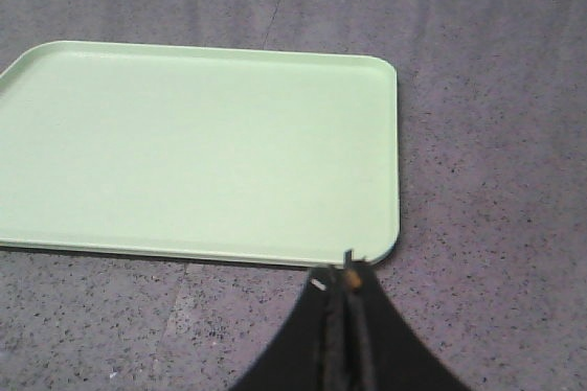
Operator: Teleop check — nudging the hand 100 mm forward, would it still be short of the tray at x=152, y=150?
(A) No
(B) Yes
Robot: B
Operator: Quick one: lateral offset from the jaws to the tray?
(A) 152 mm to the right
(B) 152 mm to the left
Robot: B
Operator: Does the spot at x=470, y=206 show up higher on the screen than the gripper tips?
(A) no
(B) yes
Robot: B
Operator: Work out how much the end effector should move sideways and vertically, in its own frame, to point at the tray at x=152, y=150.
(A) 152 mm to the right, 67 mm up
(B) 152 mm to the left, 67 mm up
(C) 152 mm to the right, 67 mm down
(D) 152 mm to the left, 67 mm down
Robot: D
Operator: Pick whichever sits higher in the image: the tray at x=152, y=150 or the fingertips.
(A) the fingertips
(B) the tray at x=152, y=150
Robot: B
